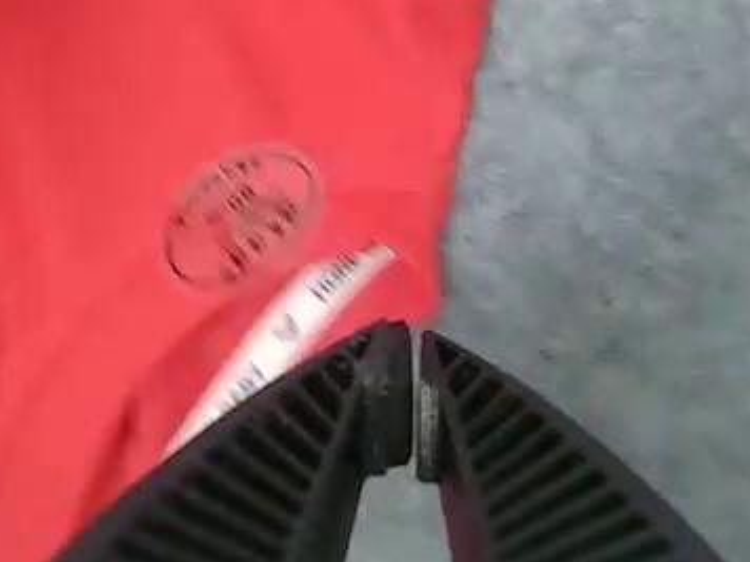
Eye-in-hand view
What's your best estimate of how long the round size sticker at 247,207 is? 34 millimetres
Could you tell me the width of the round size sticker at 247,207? 23 millimetres
